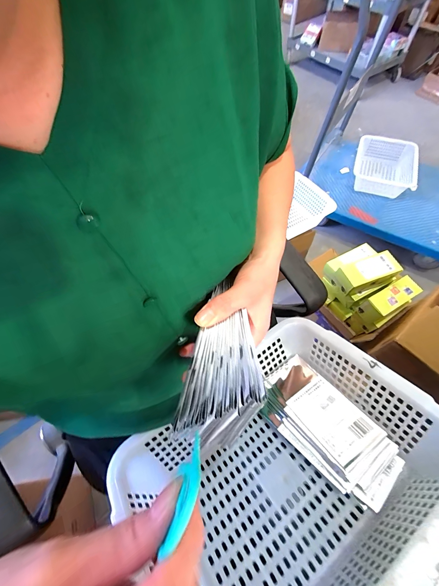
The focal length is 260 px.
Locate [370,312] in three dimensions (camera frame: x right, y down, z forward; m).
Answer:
(0.442, 0.057, 0.760)

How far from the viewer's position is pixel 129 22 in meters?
0.134

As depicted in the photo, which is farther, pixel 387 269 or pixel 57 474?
pixel 387 269

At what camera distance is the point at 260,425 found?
1.330 feet

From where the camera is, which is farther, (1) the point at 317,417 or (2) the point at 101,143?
(1) the point at 317,417

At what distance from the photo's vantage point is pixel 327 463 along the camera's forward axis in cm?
33.2

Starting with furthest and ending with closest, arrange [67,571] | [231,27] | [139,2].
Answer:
1. [231,27]
2. [139,2]
3. [67,571]

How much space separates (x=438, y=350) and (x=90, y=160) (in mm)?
874

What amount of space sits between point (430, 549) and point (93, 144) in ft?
1.277

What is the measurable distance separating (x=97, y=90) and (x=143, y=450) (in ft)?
1.241

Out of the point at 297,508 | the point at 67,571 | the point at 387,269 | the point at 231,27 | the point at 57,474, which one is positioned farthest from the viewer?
the point at 387,269

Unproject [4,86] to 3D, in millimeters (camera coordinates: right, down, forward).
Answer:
(-94, -91, 114)

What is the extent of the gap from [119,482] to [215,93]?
406mm

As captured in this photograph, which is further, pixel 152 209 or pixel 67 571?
pixel 152 209

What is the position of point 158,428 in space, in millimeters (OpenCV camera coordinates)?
(-82, 183, 350)

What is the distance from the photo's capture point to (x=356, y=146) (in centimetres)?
148.2

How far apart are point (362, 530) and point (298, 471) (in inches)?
3.33

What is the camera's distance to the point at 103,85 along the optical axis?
0.444ft

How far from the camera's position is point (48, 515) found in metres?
0.350

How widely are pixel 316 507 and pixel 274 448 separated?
81 mm

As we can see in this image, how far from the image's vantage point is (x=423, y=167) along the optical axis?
146.4cm

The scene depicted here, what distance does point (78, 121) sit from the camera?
0.134 m

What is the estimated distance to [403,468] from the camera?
32.4cm
